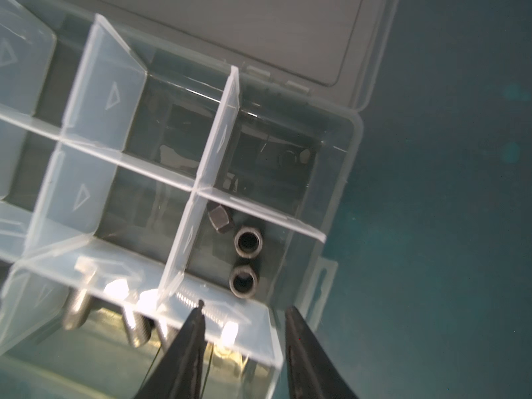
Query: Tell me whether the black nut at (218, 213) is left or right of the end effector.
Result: Left
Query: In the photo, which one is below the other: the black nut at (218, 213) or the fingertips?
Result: The fingertips
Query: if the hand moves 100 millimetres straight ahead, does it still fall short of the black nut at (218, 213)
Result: No
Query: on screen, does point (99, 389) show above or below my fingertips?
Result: Below
